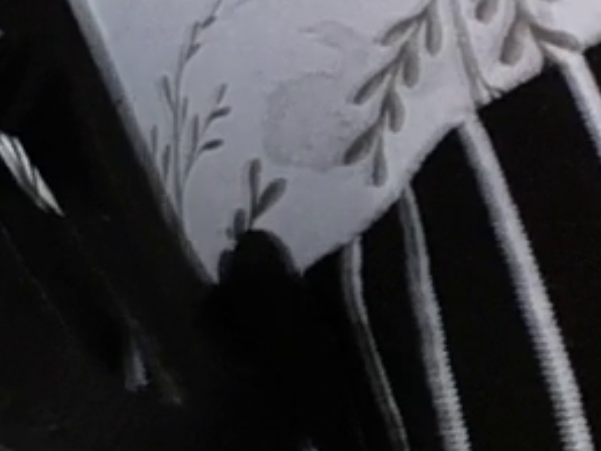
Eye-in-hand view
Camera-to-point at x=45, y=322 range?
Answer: 7.3 centimeters
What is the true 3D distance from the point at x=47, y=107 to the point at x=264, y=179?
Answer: 3.5 centimeters
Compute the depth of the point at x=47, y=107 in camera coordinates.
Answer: 9.6 centimeters
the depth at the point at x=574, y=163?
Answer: 8.6 centimeters
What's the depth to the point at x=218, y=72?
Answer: 12.8 centimeters
